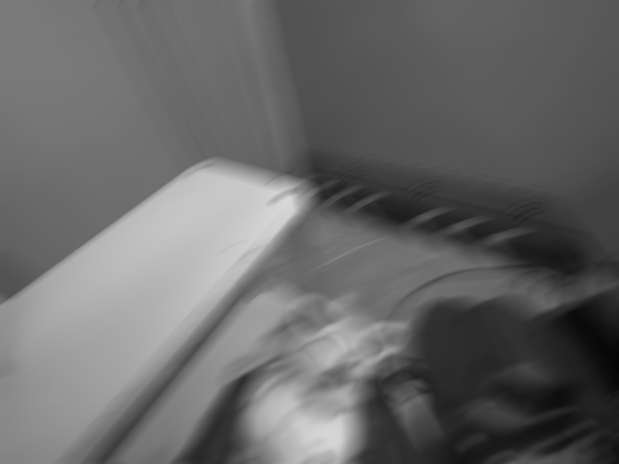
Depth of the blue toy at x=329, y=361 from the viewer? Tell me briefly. Depth: 6.8 cm.
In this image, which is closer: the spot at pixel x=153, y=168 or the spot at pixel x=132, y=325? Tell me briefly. That would be the spot at pixel x=132, y=325.
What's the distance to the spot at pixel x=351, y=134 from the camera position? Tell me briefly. Maybe 64.7 cm.
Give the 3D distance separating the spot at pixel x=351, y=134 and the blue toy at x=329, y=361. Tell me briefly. ~64.3 cm
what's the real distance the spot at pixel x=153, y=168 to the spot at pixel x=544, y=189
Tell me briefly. Close to 75.8 cm.
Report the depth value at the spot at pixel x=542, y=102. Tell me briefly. Depth: 40.4 cm.
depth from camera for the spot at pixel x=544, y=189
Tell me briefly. It's 48.0 cm away.
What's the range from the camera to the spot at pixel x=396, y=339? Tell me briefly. It's roughly 7.3 cm from the lens.
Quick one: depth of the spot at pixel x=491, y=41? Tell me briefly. That's 39.2 cm.
